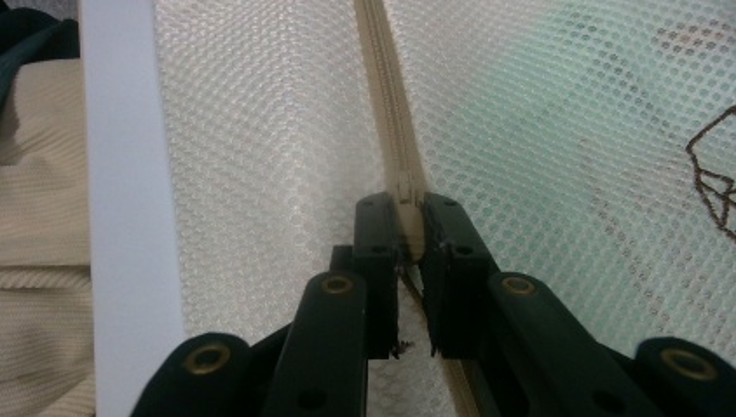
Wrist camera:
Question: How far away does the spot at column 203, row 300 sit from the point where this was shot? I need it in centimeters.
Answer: About 12.5 cm

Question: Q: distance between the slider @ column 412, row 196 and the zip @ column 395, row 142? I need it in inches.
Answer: About 0.9 in

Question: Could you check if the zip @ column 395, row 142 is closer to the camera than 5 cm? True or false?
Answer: False

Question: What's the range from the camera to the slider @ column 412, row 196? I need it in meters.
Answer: About 0.107 m

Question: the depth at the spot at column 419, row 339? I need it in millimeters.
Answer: About 99 mm

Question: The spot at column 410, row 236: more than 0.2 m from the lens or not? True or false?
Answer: False

